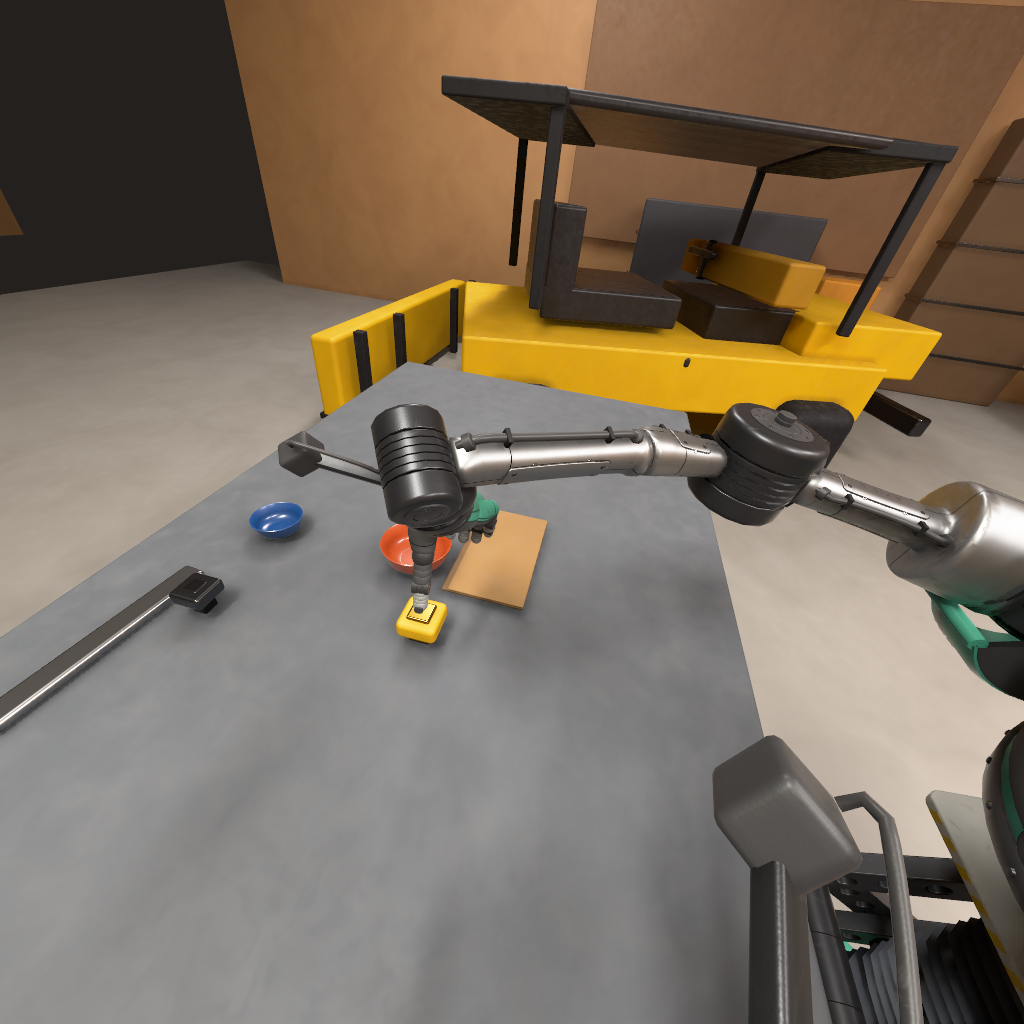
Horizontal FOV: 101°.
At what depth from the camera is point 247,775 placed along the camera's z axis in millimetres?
429

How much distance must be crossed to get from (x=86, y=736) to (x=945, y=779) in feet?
6.890

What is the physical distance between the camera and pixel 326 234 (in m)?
5.327

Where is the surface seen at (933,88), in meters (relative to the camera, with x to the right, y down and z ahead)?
(3.502, -3.519, 3.478)

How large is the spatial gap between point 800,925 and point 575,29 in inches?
230.43

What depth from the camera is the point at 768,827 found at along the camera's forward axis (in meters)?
0.097

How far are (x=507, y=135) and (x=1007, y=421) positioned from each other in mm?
5797

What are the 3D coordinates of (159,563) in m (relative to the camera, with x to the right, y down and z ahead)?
(-0.536, 0.078, 0.637)

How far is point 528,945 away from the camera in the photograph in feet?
1.155

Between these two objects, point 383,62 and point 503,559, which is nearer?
point 503,559

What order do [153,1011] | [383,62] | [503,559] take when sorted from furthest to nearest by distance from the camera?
[383,62] → [503,559] → [153,1011]

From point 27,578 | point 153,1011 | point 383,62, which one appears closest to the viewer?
point 153,1011

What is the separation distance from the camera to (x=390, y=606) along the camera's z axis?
0.615m

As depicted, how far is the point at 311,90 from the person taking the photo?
4522mm

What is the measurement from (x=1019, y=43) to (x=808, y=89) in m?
1.421

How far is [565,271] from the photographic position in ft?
7.728

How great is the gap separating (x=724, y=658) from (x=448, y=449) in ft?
1.757

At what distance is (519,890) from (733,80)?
5.687 metres

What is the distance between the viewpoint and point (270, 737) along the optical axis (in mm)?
460

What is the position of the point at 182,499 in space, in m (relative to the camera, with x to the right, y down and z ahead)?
(-1.589, -0.060, 2.019)

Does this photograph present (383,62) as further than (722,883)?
Yes

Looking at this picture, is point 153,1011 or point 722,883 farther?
point 722,883

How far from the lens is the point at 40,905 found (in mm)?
343
